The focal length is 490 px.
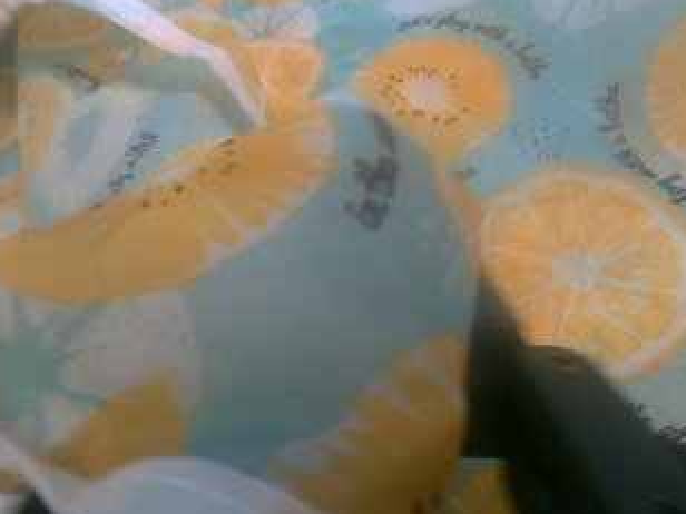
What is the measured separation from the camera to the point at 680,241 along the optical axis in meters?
0.11

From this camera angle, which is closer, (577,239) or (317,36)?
(577,239)

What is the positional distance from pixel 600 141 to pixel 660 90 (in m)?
0.02

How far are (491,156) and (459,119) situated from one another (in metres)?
0.01

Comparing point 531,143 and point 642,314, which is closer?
point 642,314

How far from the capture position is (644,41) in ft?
0.41

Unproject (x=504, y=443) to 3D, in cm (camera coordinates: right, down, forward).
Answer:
(2.4, 2.8, 7.2)

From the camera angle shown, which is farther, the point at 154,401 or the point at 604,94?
the point at 604,94

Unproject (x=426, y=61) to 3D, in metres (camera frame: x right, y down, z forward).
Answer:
(0.025, -0.058, 0.143)

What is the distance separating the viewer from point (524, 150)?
125 mm

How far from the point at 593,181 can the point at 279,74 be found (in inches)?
3.84

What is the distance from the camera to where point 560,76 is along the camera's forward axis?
0.13 meters

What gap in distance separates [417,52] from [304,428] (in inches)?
4.72

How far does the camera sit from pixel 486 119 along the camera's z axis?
132 millimetres

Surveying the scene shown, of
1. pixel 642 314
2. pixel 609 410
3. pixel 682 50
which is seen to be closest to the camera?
pixel 609 410

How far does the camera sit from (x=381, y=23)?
152mm

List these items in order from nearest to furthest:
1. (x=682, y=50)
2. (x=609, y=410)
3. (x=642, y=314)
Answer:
(x=609, y=410), (x=642, y=314), (x=682, y=50)

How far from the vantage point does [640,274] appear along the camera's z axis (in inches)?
4.29

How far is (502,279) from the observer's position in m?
0.10

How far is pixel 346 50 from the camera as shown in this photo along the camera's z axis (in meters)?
0.15

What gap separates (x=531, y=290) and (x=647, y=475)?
0.168 ft

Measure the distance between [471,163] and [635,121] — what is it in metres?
0.04

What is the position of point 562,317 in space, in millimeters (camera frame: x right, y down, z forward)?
(44, 12, 95)
